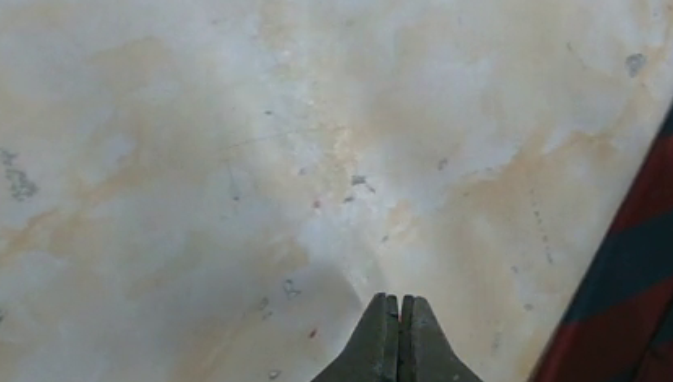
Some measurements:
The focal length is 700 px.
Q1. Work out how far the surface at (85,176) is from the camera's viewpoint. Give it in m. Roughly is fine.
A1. 0.14 meters

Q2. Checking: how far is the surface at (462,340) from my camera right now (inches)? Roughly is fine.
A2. 7 inches

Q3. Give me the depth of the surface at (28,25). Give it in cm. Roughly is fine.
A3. 13 centimeters

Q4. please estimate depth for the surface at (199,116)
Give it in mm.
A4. 144 millimeters

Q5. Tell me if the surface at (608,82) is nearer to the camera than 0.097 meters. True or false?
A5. False

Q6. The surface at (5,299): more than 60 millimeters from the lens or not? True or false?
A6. True

